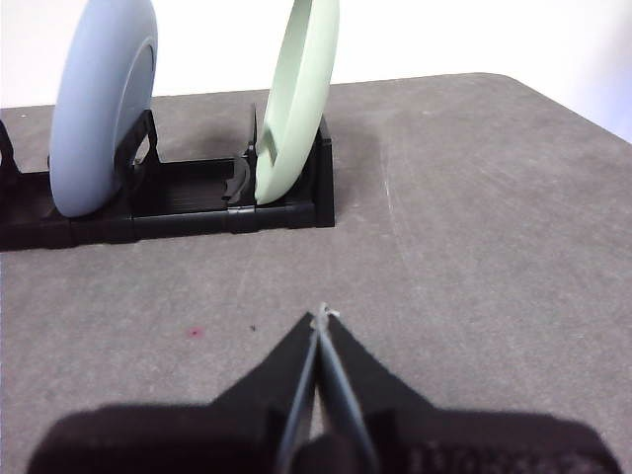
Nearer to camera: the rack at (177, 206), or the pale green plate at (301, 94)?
The pale green plate is nearer.
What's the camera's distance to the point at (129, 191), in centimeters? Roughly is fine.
I'd say 37cm.
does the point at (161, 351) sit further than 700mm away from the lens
no
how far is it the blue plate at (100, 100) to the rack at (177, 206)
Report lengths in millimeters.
It comes to 134mm.
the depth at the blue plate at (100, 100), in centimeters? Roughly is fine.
I'd estimate 29cm.
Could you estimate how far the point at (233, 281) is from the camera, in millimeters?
The point at (233, 281) sits about 328mm away.
